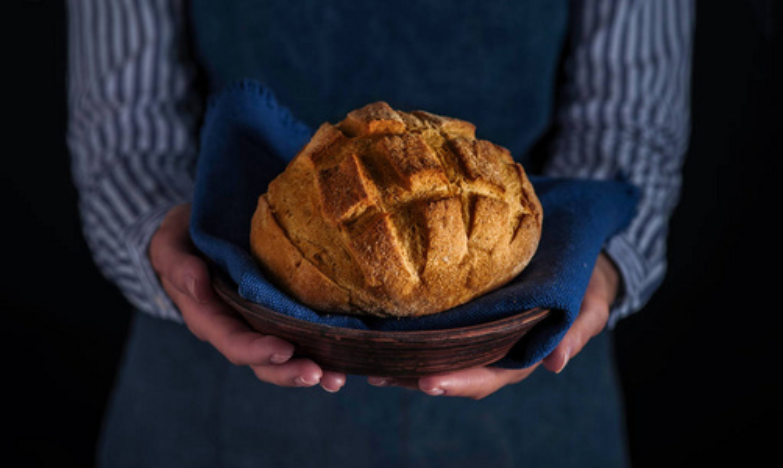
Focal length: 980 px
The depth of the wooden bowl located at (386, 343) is 56 cm.
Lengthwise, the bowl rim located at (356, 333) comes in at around 20 cm.
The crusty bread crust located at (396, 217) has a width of 18 cm.
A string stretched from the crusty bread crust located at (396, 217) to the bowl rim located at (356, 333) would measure 8 cm.
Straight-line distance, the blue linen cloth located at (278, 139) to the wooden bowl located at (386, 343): 24 cm.
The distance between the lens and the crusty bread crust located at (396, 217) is 60 cm.
